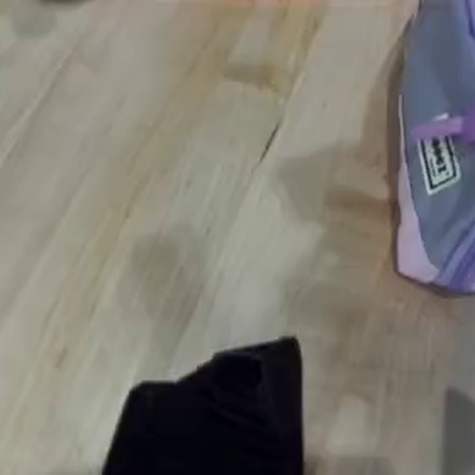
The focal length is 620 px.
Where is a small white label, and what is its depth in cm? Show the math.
Location: (435, 146)
Opposite edges: (434, 139), (444, 187)
Size in the image = sqrt((444 - 434)^2 + (187 - 139)^2) = 49 px
Actual size ≈ 2.7 cm
Distance from the camera = focal length * actual size / size in the image = 620 * 2.7 / 49 = 34.2 cm
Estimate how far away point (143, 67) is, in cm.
39.0
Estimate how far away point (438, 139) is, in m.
0.33
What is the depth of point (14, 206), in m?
0.35
